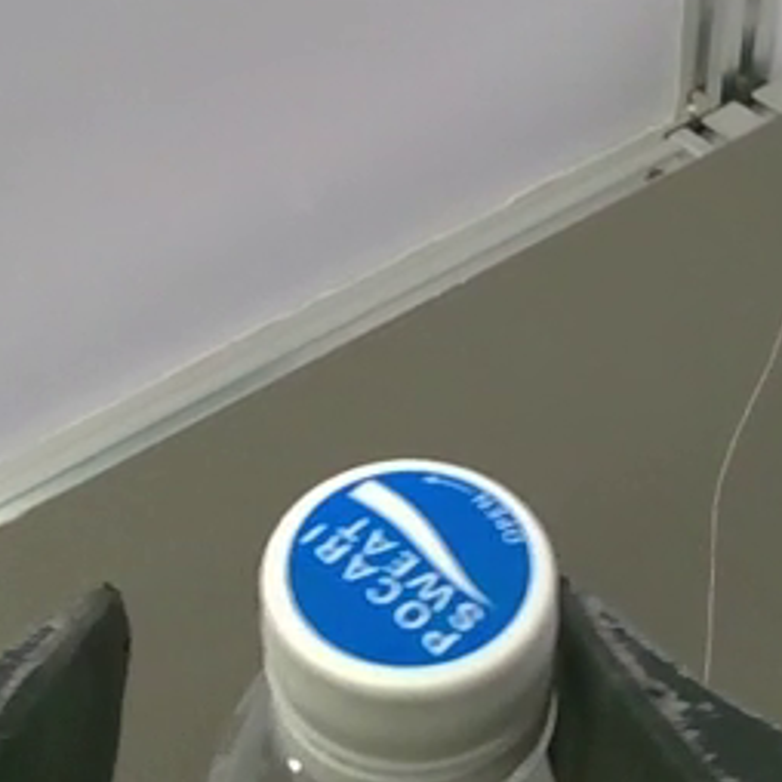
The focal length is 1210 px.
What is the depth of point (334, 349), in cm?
45.2
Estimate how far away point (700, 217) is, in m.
0.475
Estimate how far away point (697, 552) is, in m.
0.372
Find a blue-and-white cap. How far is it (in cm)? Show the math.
Position in the image: (411, 574)
Edge pixels: (266, 638), (552, 638)
Apparent size = 552 - 266 = 286 px
Physical size: about 3.0 cm
Distance from the camera = focal length * physical size / apparent size = 1210 * 3.0 / 286 = 12.7 cm
